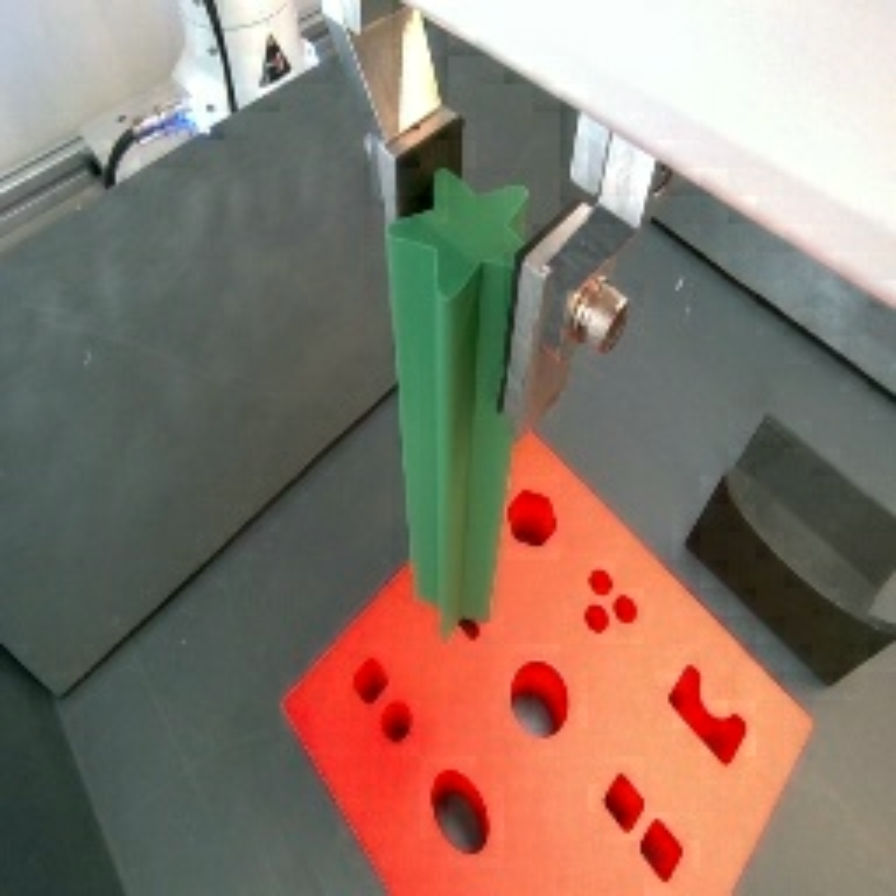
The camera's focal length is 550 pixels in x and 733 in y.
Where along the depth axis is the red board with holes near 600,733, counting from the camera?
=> 32.3 cm
